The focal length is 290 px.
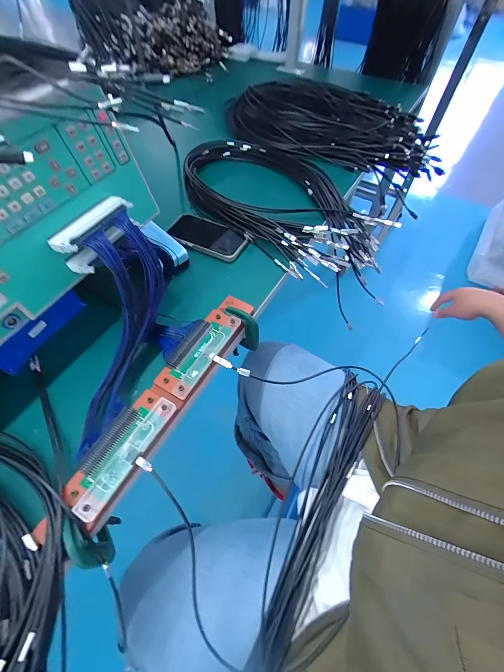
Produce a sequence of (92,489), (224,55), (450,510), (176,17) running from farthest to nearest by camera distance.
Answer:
1. (224,55)
2. (176,17)
3. (92,489)
4. (450,510)

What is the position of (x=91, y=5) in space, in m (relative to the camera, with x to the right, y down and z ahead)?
(-0.472, -0.971, 0.864)

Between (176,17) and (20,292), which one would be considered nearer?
(20,292)

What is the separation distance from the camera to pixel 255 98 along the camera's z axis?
72.3 centimetres

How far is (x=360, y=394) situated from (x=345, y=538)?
0.21 meters

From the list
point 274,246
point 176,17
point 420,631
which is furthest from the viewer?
point 176,17

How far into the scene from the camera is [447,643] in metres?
0.16

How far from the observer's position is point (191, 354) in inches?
15.88

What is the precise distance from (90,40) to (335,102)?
80.9 centimetres

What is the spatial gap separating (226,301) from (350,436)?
281mm

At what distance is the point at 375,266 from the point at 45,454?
60.0 cm

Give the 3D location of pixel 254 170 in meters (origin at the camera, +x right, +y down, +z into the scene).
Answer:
(0.005, -0.389, 0.689)

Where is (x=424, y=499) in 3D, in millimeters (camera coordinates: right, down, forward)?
(131, 125, 224)

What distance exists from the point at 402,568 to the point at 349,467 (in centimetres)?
22.7

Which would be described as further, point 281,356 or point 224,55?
point 224,55

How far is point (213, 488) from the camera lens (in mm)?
898

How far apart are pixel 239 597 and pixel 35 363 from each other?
0.42 m

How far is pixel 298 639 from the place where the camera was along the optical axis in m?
0.33

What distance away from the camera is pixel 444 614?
0.545 feet

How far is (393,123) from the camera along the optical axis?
2.356ft

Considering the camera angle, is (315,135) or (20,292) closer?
(20,292)

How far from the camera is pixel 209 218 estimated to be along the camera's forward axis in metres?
0.58

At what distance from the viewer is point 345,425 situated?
0.46 meters
